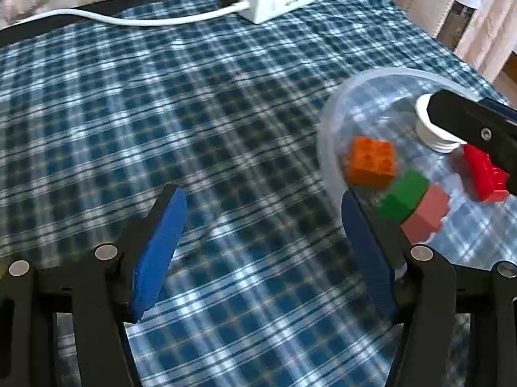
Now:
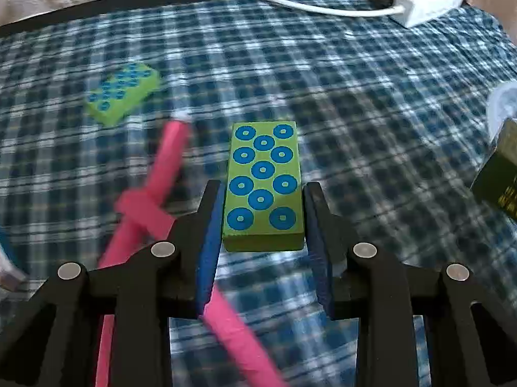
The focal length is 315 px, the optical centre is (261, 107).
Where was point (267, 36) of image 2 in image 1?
[89, 62]
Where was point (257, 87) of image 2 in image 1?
[64, 121]
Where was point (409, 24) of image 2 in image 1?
[260, 19]
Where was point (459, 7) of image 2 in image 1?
out of view
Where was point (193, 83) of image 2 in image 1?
[11, 125]
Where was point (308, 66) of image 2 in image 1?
[119, 90]
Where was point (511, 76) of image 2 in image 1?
[395, 58]
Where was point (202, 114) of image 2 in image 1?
[12, 155]
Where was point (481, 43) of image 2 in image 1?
[358, 26]
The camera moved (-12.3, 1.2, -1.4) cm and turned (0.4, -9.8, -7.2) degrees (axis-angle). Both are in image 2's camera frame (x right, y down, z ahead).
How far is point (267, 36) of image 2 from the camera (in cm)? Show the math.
Match in image 1: (89, 62)
Lens distortion: too large to triangulate
Depth by eye ≈ 32.2 cm
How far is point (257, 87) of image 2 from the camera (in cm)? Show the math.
Match in image 1: (64, 121)
Lens distortion: too large to triangulate
Depth by eye ≈ 26.7 cm
